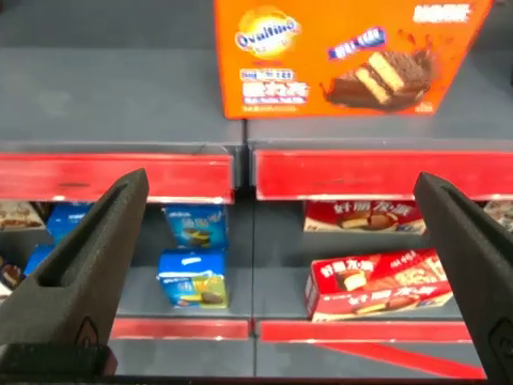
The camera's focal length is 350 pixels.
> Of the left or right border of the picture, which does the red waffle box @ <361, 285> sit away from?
left
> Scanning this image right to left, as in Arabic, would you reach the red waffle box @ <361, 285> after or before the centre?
before
